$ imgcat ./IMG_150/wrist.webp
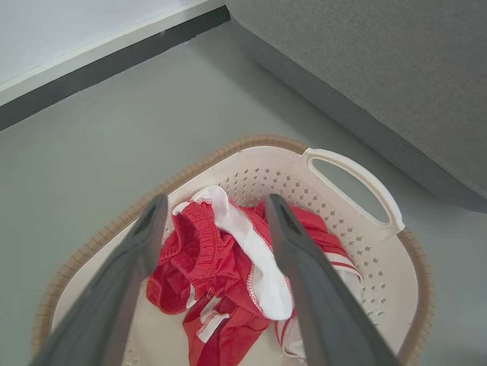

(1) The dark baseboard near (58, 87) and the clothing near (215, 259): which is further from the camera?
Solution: the dark baseboard
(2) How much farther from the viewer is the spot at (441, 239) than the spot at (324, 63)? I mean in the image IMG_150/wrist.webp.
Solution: approximately 6.2 cm
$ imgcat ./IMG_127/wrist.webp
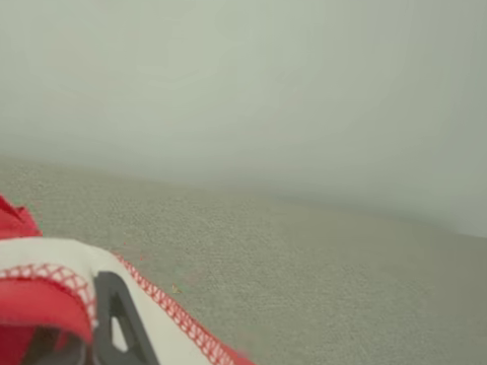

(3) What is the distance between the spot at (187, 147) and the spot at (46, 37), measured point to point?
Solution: approximately 17.4 cm
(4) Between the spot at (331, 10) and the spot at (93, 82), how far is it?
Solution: approximately 20.2 cm
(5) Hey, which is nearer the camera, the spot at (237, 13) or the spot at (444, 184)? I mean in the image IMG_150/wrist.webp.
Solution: the spot at (444, 184)
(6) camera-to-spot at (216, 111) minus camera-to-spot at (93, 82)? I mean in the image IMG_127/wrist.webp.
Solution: approximately 7.0 cm
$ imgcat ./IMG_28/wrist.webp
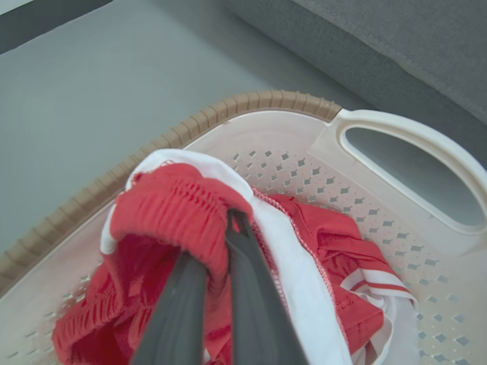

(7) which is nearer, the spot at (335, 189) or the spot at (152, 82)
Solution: the spot at (335, 189)
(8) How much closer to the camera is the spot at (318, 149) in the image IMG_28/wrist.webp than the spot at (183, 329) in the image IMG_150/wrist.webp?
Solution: 12.0 cm
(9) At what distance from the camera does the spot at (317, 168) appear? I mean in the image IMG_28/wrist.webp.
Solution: approximately 19.4 cm
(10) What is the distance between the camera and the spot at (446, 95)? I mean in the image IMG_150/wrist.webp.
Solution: approximately 28.6 cm
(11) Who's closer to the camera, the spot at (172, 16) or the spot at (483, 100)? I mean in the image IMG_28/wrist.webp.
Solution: the spot at (483, 100)
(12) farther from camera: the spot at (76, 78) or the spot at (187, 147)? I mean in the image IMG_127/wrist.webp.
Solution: the spot at (187, 147)
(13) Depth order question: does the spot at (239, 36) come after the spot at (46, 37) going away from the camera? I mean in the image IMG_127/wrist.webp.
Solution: yes
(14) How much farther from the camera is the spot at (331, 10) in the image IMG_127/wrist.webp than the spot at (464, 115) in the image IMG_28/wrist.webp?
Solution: 20.9 cm
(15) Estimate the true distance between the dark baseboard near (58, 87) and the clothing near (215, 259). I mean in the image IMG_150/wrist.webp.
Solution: approximately 42.3 cm
